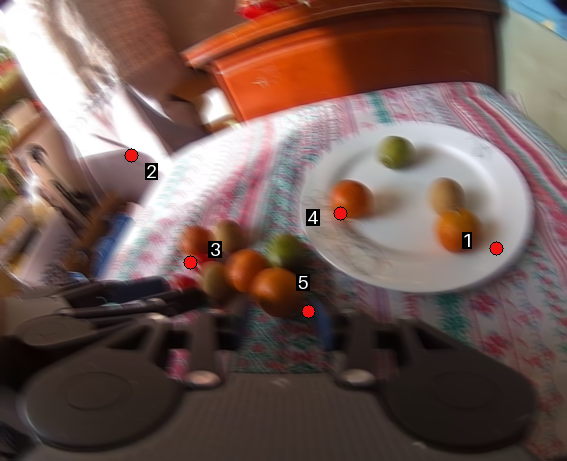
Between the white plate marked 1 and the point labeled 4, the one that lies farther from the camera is the point labeled 4.
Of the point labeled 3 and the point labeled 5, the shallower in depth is the point labeled 5.
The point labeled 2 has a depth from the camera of fifty-three centimetres.
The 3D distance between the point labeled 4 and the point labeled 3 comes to fourteen centimetres.
